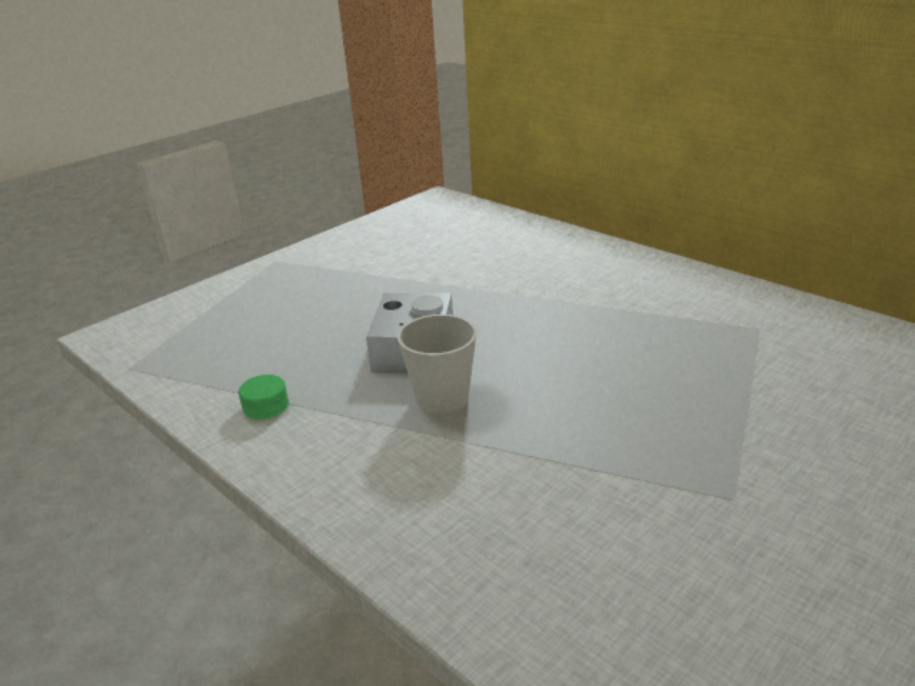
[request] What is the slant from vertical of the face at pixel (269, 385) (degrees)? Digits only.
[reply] 90
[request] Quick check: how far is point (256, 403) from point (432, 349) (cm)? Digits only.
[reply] 19.2
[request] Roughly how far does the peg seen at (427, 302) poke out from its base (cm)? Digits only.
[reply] 0.8
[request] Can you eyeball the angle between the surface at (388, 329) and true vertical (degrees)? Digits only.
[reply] 89
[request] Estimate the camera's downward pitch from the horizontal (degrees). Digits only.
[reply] 31
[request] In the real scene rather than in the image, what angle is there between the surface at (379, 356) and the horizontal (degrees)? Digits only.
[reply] 90
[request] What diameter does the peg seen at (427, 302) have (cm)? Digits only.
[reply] 3.7
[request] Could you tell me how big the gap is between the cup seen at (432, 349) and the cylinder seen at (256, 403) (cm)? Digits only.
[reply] 13.2
